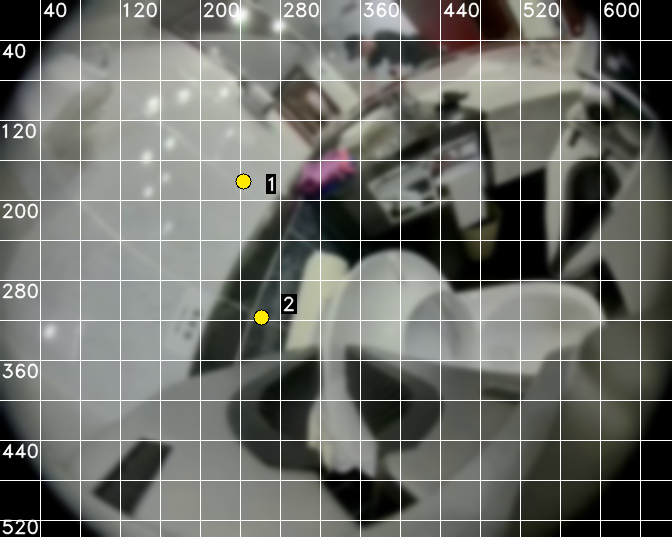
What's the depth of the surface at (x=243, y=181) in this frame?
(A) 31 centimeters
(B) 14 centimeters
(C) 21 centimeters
A
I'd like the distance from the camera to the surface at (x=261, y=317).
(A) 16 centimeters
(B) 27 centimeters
B
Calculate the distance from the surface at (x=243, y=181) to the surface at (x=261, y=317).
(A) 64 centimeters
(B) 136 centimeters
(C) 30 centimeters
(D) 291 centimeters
C
